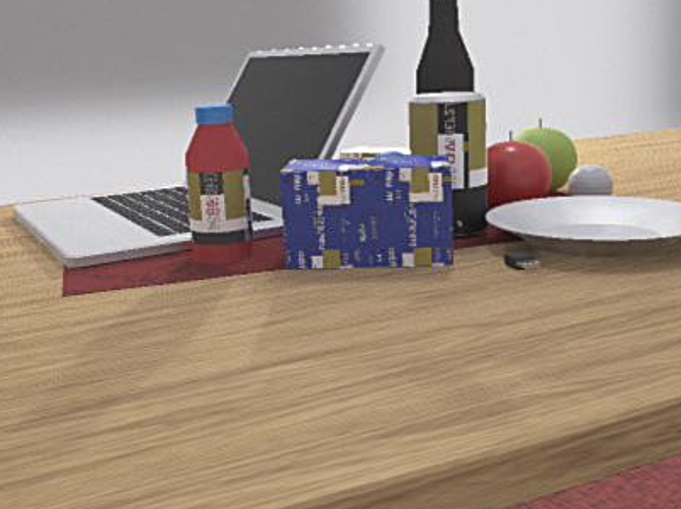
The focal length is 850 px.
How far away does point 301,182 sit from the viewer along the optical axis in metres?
0.635

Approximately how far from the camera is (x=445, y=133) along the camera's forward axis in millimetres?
701

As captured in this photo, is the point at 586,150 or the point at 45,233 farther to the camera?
the point at 586,150

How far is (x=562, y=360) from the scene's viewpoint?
45.1cm

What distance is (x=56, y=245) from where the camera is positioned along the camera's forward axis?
2.373 feet

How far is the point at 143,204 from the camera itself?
903 mm

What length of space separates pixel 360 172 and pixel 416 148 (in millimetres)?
107

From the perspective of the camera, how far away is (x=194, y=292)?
0.606 metres

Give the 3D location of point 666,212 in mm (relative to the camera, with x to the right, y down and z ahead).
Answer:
(274, -36, 723)

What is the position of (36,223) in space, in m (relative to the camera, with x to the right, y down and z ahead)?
(-0.301, -0.031, 0.826)

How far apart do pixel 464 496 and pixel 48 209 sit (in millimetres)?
672

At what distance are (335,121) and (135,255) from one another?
0.225 meters

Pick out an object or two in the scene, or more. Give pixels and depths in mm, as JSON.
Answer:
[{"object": "box", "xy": [367, 212], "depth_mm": 637}, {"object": "laptop", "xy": [270, 124], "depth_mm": 899}, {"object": "plate", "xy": [602, 224], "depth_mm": 739}, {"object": "ball", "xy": [590, 182], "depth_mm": 806}]

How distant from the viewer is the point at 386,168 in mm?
628

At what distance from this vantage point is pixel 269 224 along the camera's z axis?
2.510 ft

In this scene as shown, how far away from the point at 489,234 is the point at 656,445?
0.356 m

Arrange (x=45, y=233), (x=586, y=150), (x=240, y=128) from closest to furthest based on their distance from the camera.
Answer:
(x=45, y=233), (x=240, y=128), (x=586, y=150)
